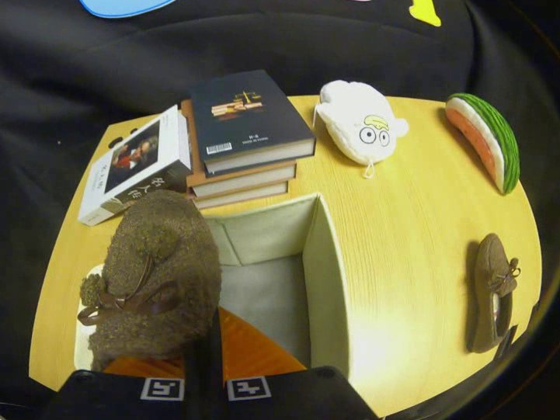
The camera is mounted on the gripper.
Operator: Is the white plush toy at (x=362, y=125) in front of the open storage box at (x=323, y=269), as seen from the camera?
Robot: No.
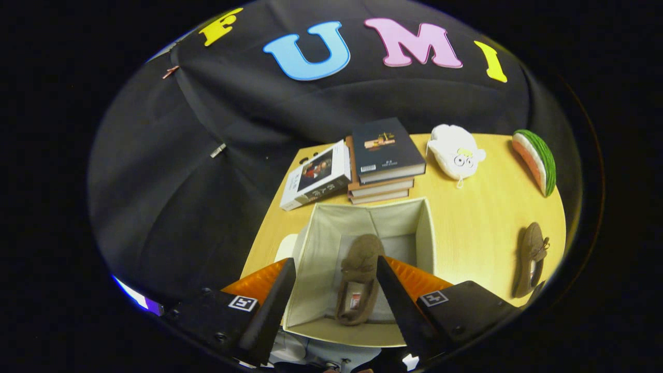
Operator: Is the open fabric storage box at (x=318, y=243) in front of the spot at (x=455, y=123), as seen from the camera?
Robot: Yes.
